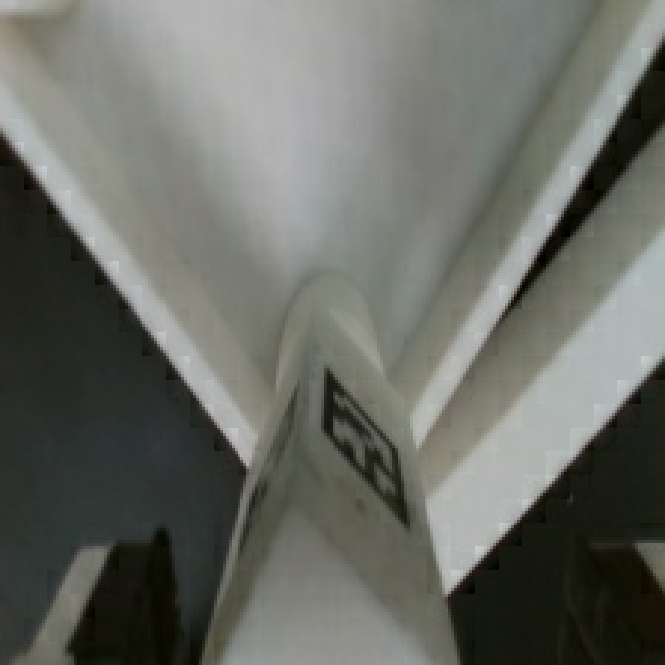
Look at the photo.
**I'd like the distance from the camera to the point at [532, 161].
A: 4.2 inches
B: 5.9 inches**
B: 5.9 inches

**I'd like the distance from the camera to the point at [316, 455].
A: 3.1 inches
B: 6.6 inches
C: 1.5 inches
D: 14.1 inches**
A: 3.1 inches

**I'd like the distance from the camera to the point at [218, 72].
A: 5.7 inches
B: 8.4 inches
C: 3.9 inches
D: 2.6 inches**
A: 5.7 inches

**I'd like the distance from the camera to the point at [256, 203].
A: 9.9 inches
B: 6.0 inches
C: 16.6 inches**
B: 6.0 inches

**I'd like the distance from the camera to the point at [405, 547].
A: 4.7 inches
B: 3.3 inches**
B: 3.3 inches

